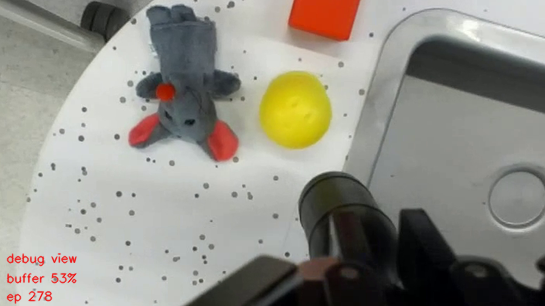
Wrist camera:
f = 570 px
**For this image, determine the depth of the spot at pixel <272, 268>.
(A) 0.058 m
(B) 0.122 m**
B

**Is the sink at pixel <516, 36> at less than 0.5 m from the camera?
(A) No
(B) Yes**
B

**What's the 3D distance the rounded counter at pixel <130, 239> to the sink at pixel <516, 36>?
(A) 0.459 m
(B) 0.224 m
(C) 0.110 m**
B

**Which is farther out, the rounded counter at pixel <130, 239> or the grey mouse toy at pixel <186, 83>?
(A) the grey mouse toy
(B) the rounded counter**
B

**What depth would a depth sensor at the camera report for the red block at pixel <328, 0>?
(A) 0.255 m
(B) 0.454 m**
A

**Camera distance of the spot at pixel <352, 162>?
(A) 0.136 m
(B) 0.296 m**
B

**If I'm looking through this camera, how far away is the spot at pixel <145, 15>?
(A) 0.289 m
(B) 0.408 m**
A

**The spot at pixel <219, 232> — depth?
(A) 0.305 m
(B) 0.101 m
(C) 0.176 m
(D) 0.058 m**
A

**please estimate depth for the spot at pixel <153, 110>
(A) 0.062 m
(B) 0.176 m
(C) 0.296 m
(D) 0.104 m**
C

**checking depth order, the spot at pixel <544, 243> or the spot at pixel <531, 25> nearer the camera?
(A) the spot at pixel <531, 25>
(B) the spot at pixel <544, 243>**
A

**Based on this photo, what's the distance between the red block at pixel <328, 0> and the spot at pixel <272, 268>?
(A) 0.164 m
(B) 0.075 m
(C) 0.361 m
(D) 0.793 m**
A

